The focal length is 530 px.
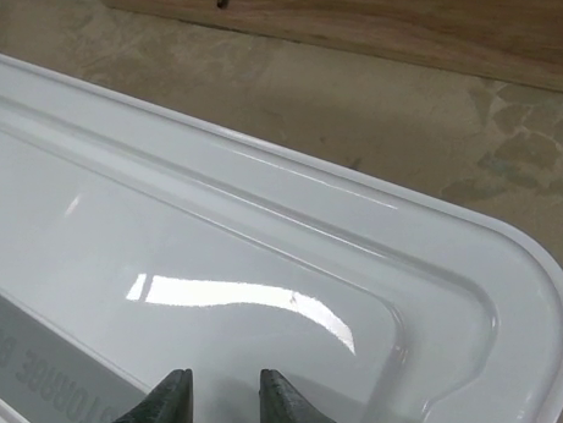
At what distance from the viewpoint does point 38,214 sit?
197mm

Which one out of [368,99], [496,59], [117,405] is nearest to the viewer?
[117,405]

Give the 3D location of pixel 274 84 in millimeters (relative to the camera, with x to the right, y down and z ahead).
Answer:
(-6, -85, 365)

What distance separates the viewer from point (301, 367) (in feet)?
0.490

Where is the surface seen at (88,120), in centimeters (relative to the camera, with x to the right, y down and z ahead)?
(-7.3, -3.4, 19.8)

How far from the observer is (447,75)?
32.8 centimetres

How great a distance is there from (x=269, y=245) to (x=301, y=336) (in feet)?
0.098

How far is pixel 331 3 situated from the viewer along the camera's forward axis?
355mm

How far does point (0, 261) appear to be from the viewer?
0.197 m

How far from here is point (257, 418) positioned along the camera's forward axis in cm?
14.8

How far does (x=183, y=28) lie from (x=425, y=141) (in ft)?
0.671

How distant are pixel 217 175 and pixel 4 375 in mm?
107

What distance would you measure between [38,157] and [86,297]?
66mm

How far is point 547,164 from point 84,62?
346 mm

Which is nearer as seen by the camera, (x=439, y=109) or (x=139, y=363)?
(x=139, y=363)

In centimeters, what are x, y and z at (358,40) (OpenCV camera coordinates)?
(4.6, -10.5, 34.1)

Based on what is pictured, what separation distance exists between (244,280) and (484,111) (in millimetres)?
211

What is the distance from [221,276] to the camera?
0.543 ft

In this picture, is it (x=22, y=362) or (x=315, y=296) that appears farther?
(x=22, y=362)

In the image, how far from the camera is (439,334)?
142 mm

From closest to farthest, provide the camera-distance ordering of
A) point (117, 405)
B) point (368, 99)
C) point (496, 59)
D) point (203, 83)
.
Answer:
point (117, 405) → point (496, 59) → point (368, 99) → point (203, 83)

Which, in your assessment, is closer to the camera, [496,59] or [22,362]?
[22,362]

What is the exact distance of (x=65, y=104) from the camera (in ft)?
0.668
